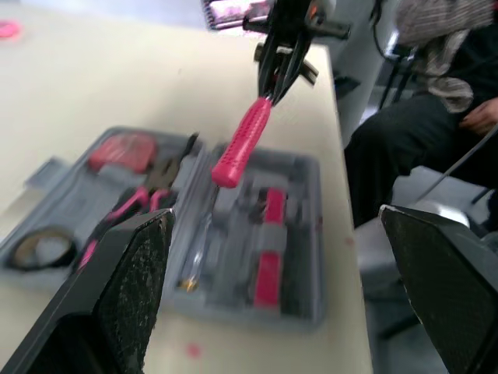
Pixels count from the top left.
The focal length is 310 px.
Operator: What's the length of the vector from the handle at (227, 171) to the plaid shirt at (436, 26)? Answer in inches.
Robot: 37.6in
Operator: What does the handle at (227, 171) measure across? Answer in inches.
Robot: 0.7in
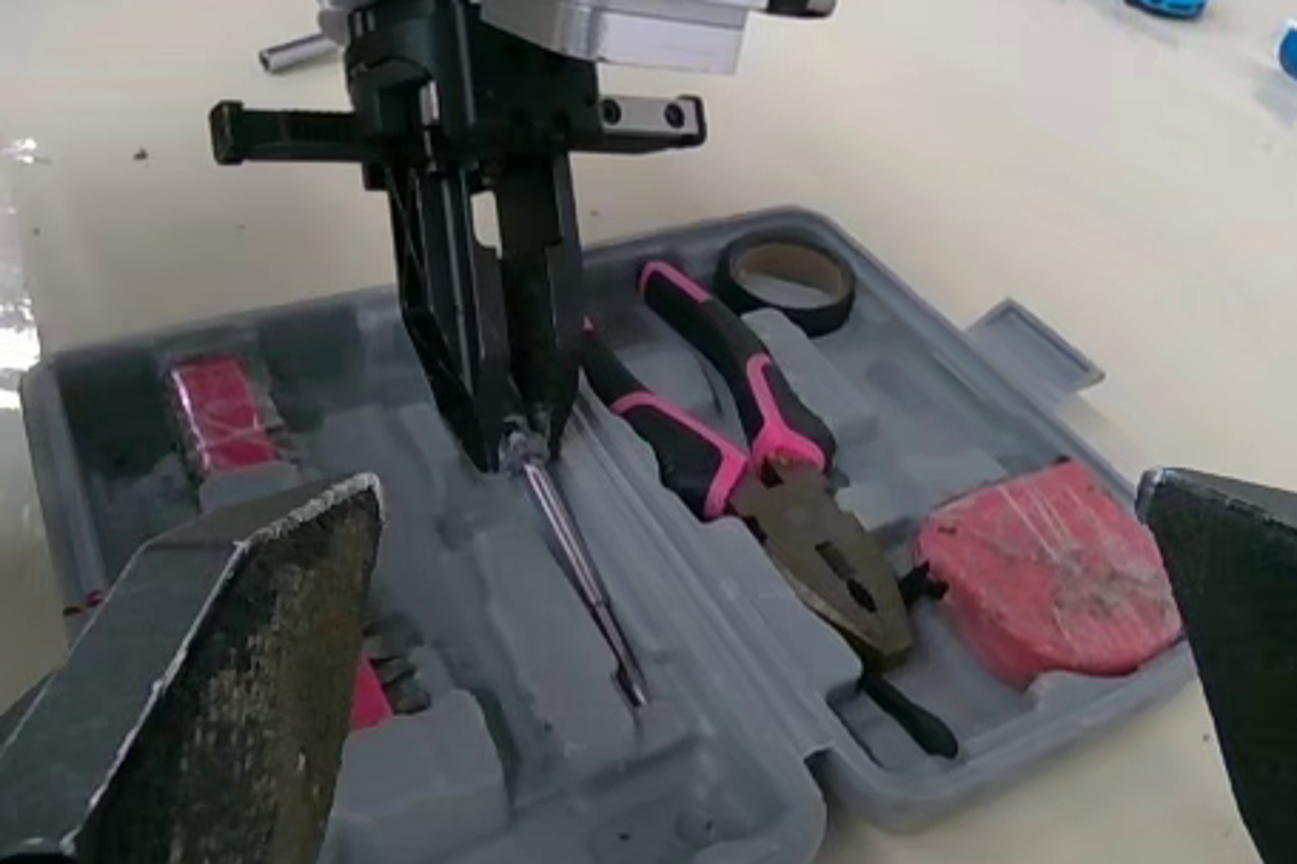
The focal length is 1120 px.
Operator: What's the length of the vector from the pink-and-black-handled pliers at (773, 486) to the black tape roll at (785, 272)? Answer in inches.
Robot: 3.9in
